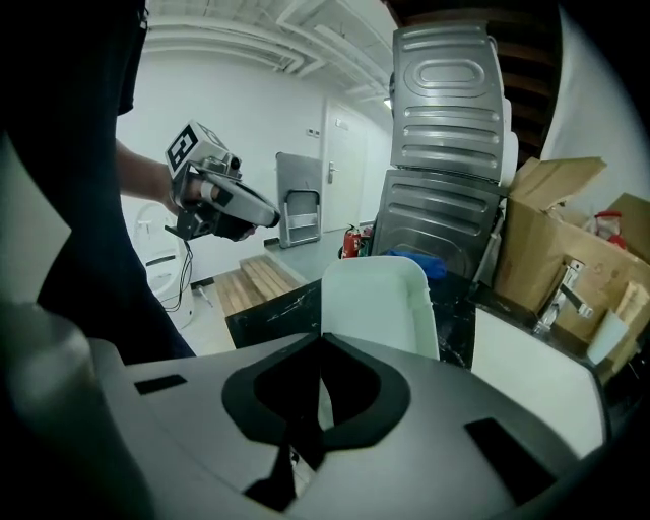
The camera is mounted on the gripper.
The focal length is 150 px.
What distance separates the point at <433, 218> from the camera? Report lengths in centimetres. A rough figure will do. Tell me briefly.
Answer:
Looking through the camera, the point at <433, 218> is about 57 centimetres away.
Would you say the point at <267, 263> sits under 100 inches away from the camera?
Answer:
yes
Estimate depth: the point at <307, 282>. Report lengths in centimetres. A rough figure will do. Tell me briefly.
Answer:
From where the picture was taken, the point at <307, 282> is about 133 centimetres away.
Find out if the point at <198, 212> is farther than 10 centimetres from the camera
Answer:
yes
